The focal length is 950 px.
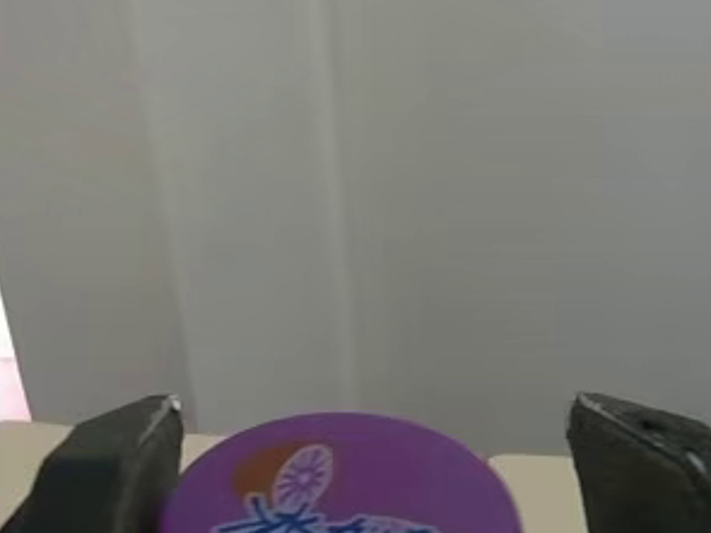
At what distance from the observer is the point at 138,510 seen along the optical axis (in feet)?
0.243

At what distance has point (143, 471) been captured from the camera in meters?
0.077

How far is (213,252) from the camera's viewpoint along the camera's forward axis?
2.780 ft

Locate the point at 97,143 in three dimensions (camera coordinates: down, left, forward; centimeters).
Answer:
(-10.1, 21.4, 78.3)

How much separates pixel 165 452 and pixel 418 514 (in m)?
0.025

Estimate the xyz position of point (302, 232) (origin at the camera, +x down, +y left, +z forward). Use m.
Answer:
(-0.029, 0.047, 0.836)

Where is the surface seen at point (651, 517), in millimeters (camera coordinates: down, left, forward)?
(21, -25, 80)

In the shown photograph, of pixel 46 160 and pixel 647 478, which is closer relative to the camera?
pixel 647 478

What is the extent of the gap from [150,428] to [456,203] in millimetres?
740

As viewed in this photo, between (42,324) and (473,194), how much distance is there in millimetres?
415

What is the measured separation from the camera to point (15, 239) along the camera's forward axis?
0.849m

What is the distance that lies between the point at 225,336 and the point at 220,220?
11.7 centimetres

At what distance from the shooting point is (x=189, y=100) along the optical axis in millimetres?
791

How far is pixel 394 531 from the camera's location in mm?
72

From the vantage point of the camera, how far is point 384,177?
816 millimetres

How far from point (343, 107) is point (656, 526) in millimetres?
740

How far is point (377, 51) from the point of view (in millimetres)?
788

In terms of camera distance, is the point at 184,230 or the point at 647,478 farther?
the point at 184,230

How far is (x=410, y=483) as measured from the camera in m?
0.078
